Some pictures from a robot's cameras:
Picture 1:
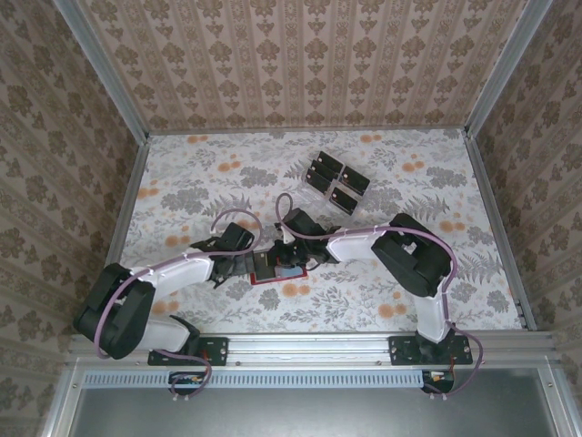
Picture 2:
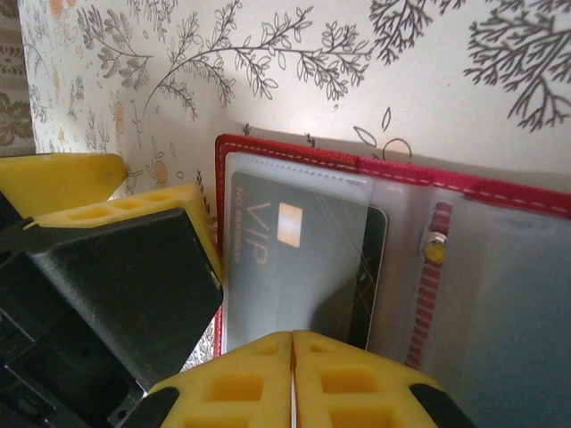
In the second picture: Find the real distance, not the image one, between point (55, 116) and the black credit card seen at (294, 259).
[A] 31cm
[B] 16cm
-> [A] 31cm
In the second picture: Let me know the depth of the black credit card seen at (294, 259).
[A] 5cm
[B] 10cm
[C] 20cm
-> [B] 10cm
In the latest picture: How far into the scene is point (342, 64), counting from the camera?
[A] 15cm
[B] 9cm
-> [B] 9cm
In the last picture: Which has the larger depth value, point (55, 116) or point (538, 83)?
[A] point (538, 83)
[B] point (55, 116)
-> [B] point (55, 116)
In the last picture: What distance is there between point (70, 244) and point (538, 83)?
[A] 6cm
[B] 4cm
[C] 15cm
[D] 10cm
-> [D] 10cm
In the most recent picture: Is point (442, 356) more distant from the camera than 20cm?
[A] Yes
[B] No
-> [B] No
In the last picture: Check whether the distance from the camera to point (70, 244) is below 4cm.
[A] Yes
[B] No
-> [B] No
